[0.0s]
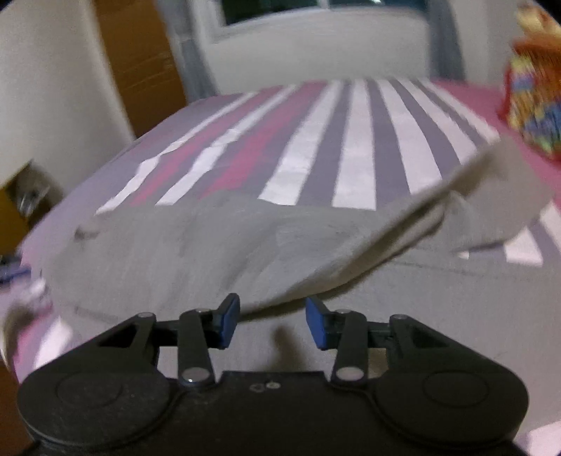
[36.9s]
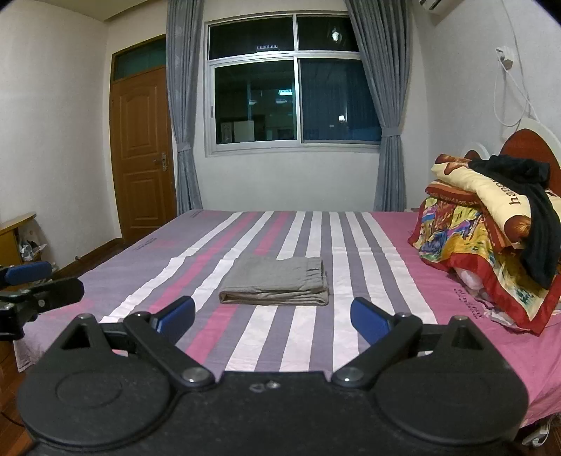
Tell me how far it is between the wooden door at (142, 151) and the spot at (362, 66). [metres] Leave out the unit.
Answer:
2.31
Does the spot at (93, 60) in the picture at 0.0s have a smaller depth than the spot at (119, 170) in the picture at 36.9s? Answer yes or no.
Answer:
Yes.
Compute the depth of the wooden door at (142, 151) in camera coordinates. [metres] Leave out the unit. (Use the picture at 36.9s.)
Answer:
2.31
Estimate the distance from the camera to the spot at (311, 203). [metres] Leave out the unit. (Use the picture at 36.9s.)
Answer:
2.33
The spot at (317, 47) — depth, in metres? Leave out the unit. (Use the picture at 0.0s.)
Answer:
1.45
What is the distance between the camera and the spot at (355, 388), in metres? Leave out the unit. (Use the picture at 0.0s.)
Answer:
0.05
